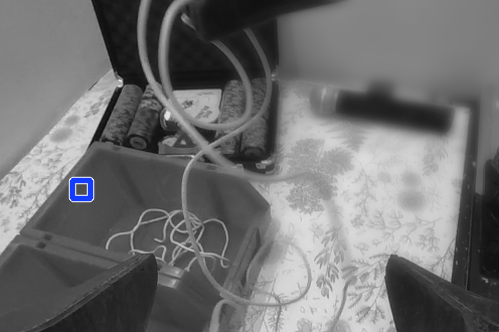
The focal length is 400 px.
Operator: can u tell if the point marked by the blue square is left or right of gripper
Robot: left
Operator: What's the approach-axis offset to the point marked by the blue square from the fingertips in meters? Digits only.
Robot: 0.256
